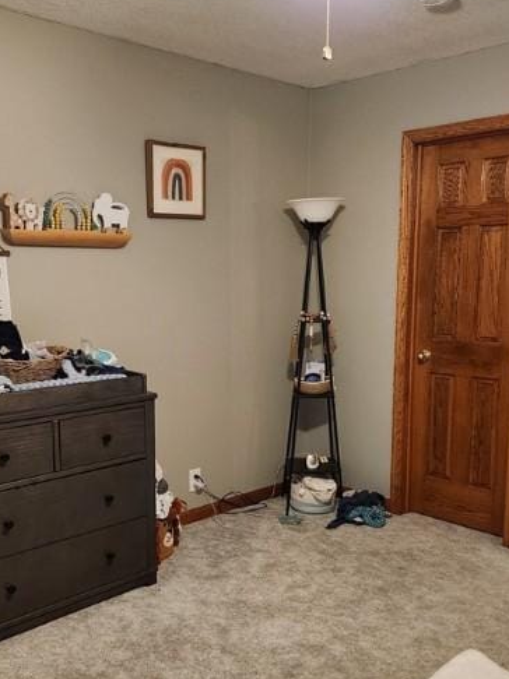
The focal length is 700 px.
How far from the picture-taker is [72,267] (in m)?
3.29

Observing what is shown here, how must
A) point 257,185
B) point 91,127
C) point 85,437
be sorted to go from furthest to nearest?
point 257,185
point 91,127
point 85,437

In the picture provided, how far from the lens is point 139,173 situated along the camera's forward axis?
3.52 meters

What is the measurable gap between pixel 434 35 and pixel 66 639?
10.1ft

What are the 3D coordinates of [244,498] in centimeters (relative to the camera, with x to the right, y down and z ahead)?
(-6, 95, 417)

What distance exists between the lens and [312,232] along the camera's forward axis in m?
4.16

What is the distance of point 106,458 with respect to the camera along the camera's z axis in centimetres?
290

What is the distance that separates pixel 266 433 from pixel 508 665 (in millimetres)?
2060

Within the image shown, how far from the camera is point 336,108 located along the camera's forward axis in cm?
419

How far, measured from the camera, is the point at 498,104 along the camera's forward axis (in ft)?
11.4

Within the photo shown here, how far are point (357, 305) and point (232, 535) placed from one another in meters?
1.53

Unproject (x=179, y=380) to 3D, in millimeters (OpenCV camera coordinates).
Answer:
(-405, 225, 3783)

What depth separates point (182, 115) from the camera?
3674 mm

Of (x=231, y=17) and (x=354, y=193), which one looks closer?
(x=231, y=17)

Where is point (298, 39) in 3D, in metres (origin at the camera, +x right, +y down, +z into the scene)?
(0.21, -1.41, 3.32)

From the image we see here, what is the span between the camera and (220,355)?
3976 millimetres

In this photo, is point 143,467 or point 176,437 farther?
point 176,437

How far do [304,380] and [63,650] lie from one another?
6.66 feet

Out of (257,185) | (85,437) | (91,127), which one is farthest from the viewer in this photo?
(257,185)

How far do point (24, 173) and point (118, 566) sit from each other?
5.79 ft

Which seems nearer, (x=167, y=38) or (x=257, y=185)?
(x=167, y=38)

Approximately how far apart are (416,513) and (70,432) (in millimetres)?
2206

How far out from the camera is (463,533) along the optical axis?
376 cm
